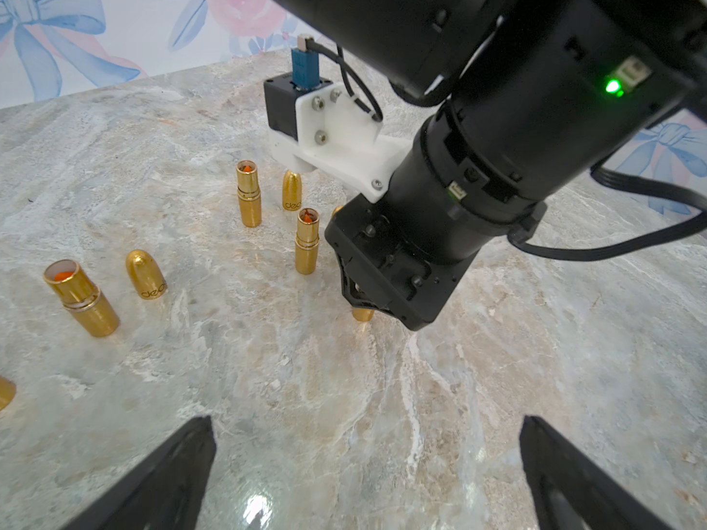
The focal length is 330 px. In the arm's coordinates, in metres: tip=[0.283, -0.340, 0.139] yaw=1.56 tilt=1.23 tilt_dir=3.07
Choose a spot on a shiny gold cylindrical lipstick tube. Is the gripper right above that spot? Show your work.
Shiny gold cylindrical lipstick tube: at (79, 293)
Where the gripper would land: (331, 499)
Gap right in the picture ≈ -0.160 m
Gap up in the picture ≈ 0.083 m
Picture right, in the arm's axes = (cos(yaw), sin(yaw)) = (cos(1.56), sin(1.56)) = (0.011, 1.000)
Picture up, in the arm's axes = (-sin(yaw), cos(yaw)) = (-1.000, 0.011)
Move = gap right × picture right + gap up × picture up = -0.160 × (0.011, 1.000) + 0.083 × (-1.000, 0.011) = (-0.085, -0.159) m
Target = tip + move = (0.283, -0.340) + (-0.085, -0.159) = (0.198, -0.499) m
Distance to move = √((-0.085)² + (-0.159)²) = 0.180 m
Lined up (within 0.02 m)? 0.180 ≥ 0.02, so no
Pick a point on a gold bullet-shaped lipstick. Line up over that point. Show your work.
Gold bullet-shaped lipstick: at (246, 172)
Where the gripper would land: (331, 499)
Gap right in the picture ≈ -0.089 m
Gap up in the picture ≈ 0.194 m
Picture right, in the arm's axes = (cos(yaw), sin(yaw)) = (cos(1.56), sin(1.56)) = (0.011, 1.000)
Picture up, in the arm's axes = (-sin(yaw), cos(yaw)) = (-1.000, 0.011)
Move = gap right × picture right + gap up × picture up = -0.089 × (0.011, 1.000) + 0.194 × (-1.000, 0.011) = (-0.195, -0.087) m
Target = tip + move = (0.283, -0.340) + (-0.195, -0.087) = (0.088, -0.427) m
Distance to move = √((-0.195)² + (-0.087)²) = 0.214 m
Lined up before the move (within 0.02 m)? 0.214 ≥ 0.02, so no
